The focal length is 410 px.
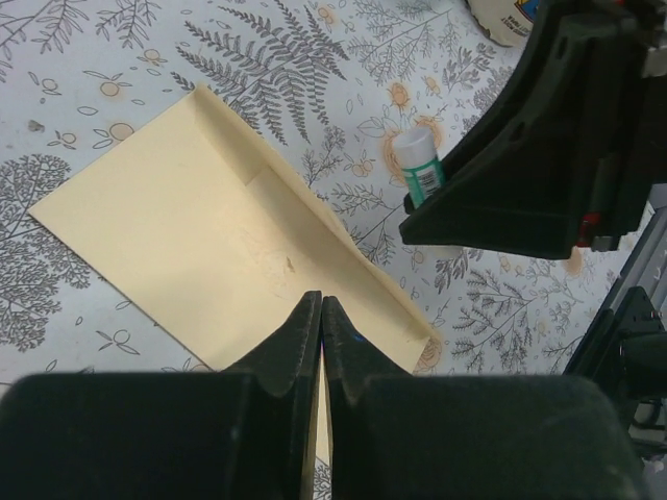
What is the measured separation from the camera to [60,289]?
0.183 meters

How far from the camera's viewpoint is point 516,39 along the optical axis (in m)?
0.412

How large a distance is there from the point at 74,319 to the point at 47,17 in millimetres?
153

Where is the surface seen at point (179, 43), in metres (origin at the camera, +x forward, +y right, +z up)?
(0.238, -0.086, 0.124)

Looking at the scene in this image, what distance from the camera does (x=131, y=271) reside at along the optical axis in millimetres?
199

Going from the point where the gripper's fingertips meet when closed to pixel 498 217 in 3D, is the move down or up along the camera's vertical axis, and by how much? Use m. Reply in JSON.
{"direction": "up", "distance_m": 0.035}

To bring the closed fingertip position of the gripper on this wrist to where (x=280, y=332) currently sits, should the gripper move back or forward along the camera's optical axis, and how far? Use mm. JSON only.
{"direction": "back", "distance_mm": 46}

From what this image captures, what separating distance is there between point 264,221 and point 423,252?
0.414 feet

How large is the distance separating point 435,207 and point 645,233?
1.551 feet

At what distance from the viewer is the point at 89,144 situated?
20.2 centimetres

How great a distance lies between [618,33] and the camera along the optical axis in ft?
0.428

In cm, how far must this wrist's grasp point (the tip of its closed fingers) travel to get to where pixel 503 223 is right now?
10.3

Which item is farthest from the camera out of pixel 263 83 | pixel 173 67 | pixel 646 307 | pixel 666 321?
pixel 666 321

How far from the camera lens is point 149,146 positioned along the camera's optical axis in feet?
0.710

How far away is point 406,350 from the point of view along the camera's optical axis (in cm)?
27.4

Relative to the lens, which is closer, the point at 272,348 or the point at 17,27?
the point at 272,348

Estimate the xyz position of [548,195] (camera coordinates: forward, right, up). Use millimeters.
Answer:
(178, 98, 26)

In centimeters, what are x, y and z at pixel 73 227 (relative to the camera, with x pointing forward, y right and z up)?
(18.9, -11.8, 1.2)

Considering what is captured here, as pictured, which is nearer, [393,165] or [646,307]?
[393,165]

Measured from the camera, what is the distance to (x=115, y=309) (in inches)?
7.56

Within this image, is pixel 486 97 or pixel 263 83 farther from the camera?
pixel 486 97

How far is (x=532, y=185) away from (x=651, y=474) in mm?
401

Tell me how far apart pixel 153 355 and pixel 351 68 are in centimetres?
24.2

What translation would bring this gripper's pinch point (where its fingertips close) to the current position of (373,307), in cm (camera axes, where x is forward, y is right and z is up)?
(11.9, 3.3, -1.7)

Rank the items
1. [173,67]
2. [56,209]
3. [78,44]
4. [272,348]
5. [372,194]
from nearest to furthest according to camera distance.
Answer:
[272,348]
[56,209]
[78,44]
[173,67]
[372,194]

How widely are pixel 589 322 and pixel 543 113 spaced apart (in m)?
0.328

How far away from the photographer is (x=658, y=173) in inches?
6.13
